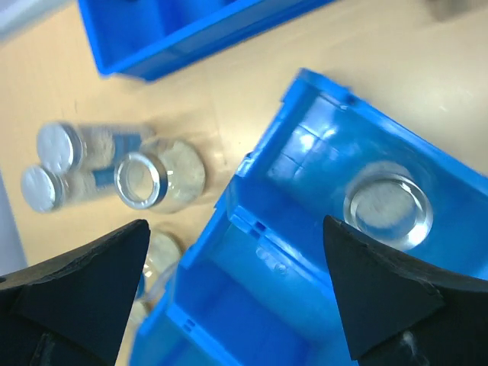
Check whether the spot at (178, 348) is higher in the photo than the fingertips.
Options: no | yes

no

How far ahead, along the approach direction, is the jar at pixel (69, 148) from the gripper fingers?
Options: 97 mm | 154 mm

154 mm

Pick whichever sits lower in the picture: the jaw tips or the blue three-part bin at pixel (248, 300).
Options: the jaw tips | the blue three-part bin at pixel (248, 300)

the blue three-part bin at pixel (248, 300)

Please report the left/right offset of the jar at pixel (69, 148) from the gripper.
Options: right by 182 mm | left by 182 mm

left by 182 mm

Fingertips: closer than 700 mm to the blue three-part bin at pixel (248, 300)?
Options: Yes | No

Yes

